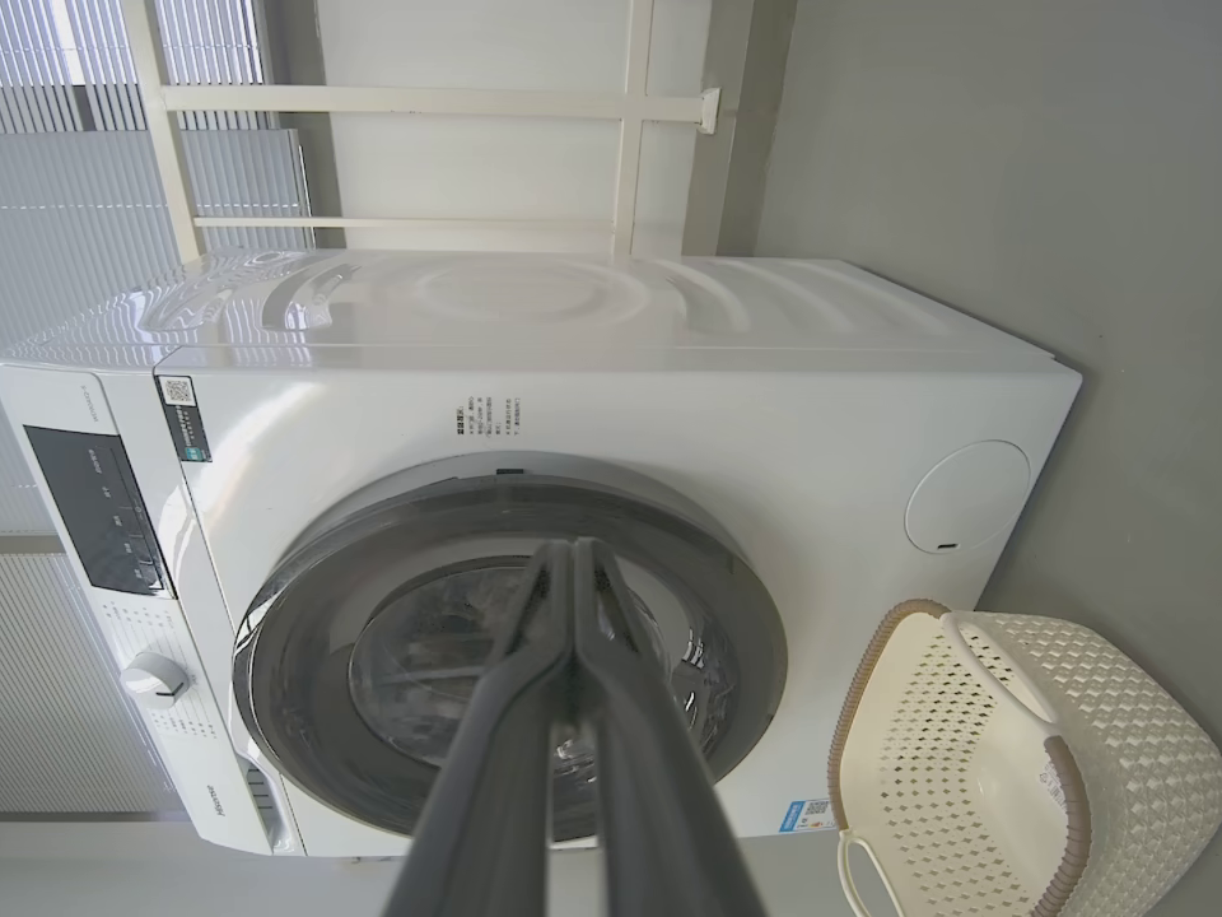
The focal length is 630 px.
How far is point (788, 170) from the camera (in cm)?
93.5
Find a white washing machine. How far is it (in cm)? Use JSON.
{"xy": [325, 424], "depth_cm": 41.3}
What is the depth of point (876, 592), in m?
0.501
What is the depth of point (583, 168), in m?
1.066
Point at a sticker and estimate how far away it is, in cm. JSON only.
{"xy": [177, 396], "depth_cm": 39.4}
